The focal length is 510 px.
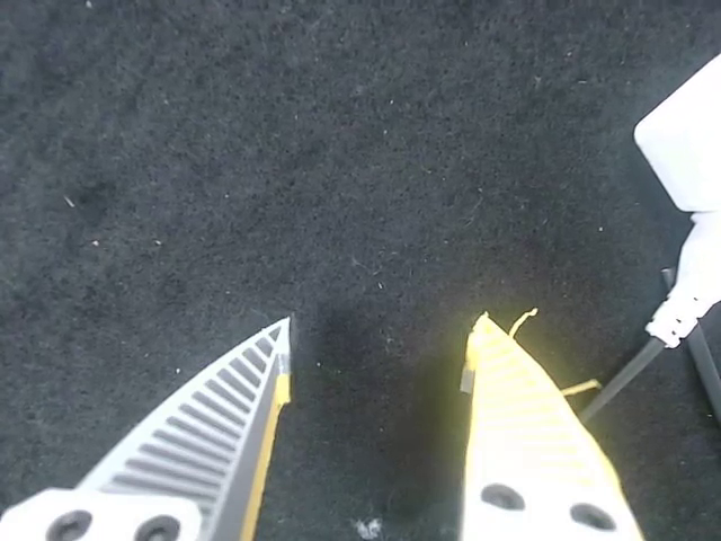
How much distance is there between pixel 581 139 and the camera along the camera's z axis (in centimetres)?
14.2

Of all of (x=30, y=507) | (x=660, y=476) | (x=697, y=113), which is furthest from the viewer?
(x=660, y=476)

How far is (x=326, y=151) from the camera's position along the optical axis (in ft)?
0.447

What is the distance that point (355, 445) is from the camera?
145 mm

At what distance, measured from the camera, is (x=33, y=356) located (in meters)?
0.135

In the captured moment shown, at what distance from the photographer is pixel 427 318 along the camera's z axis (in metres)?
0.143

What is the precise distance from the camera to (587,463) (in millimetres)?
83

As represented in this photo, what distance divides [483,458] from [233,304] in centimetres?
7.8

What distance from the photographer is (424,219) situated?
140 mm

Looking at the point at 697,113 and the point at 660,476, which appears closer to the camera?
the point at 697,113

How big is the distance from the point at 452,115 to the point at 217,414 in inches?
3.79

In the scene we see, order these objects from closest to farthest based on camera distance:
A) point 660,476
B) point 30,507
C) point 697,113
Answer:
point 30,507, point 697,113, point 660,476

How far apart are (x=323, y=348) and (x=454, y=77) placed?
0.081 metres

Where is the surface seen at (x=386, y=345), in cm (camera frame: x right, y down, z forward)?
(1.1, 2.3, 14.3)

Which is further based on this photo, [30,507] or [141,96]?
[141,96]

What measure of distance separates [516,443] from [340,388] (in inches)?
2.50

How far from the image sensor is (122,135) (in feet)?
0.431

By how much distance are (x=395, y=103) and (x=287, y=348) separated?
0.234ft

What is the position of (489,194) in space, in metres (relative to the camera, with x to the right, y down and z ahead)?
(0.039, -0.019, 0.141)

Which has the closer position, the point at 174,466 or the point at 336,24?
the point at 174,466

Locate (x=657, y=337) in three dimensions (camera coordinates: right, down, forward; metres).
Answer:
(0.087, 0.021, 0.144)

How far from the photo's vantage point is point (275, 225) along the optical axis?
0.450 ft
